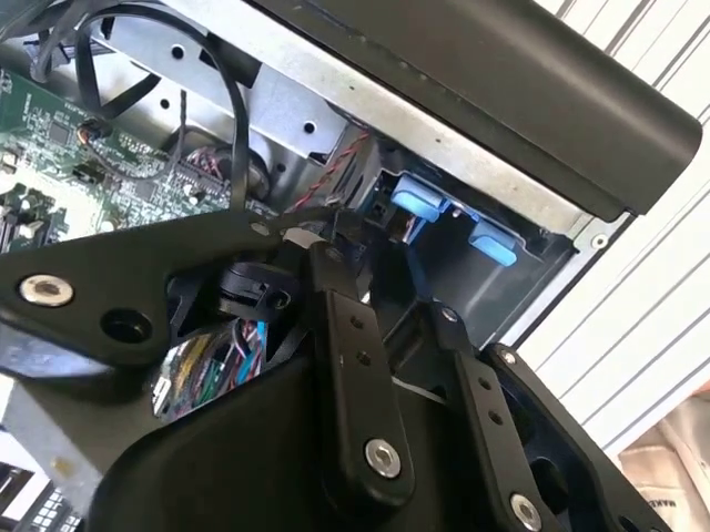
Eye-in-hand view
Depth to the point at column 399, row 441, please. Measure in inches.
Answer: 2.7 inches.
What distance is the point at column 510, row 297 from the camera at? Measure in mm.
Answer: 167 millimetres.
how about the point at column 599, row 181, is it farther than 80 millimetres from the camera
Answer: Yes.
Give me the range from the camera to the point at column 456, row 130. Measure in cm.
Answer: 12.3 centimetres.
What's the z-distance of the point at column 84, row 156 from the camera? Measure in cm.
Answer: 27.8 centimetres.
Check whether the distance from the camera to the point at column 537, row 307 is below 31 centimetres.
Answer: Yes.
